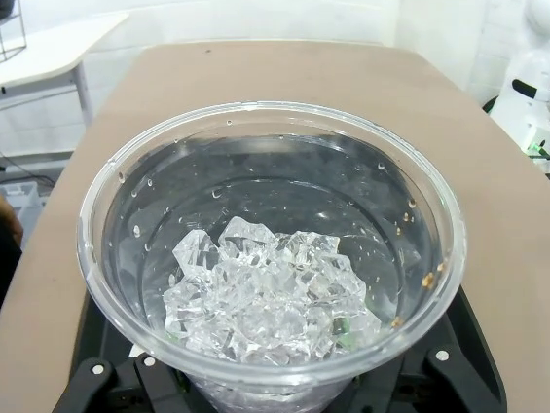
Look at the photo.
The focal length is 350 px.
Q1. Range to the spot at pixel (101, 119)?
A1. The camera is 42.1 centimetres from the spot at pixel (101, 119).

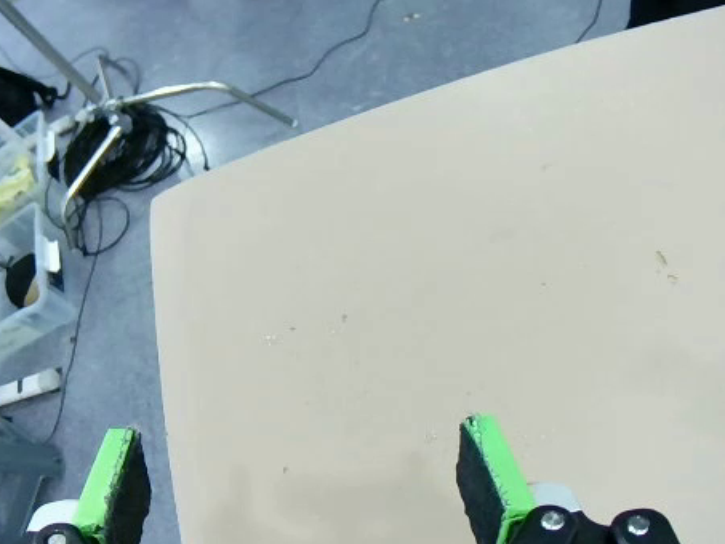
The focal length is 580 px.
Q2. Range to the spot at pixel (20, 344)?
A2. The camera is 166.5 centimetres from the spot at pixel (20, 344).

